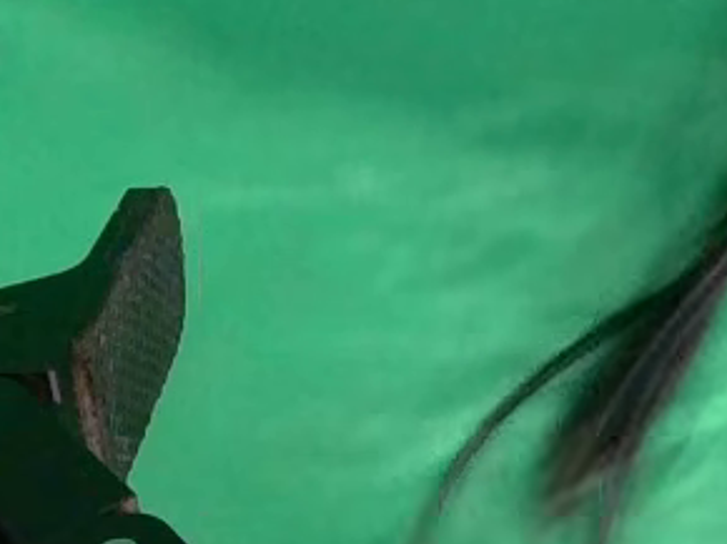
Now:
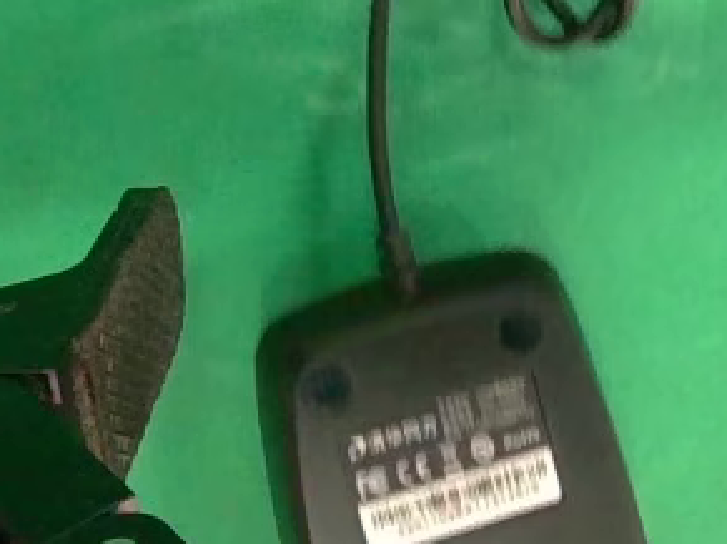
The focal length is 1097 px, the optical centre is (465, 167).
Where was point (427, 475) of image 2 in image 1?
out of view
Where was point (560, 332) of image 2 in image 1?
out of view
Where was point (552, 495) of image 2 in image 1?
out of view
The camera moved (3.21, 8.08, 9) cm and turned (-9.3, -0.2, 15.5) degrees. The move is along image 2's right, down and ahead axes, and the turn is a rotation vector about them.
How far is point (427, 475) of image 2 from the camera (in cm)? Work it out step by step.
In image 1: out of view, so can't triangulate
Depth: about 17.2 cm
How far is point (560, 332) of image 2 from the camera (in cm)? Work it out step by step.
In image 1: out of view, so can't triangulate
Depth: about 17.7 cm
